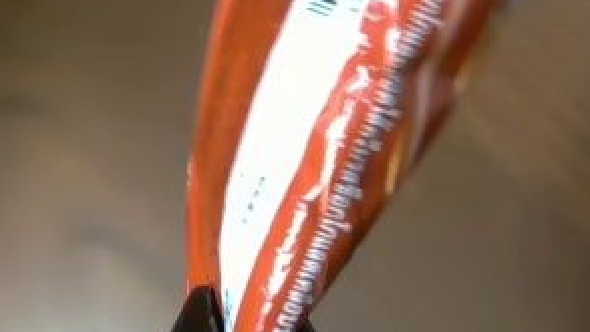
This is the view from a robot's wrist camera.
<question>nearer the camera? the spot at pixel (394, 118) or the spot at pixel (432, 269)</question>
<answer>the spot at pixel (394, 118)</answer>
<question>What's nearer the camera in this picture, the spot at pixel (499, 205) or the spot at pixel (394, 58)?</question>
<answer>the spot at pixel (394, 58)</answer>
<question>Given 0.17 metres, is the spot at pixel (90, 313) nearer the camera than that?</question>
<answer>nope</answer>
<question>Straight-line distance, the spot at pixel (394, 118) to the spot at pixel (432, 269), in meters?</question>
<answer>0.313 metres</answer>
